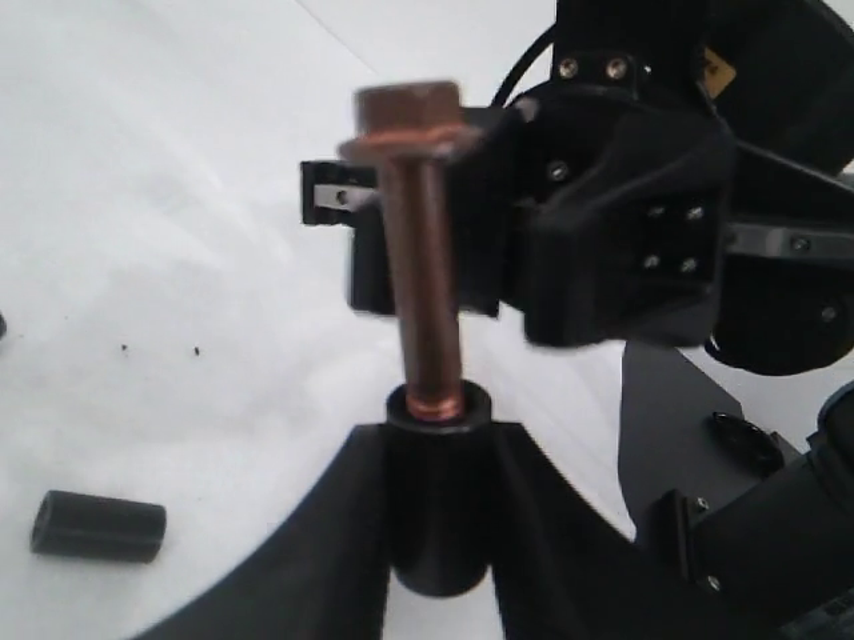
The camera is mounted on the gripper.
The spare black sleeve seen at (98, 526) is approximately 0.7 in in width.
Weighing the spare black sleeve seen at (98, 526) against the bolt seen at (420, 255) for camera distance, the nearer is the bolt.
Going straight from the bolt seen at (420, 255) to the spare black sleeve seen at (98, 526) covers 6.1 in.
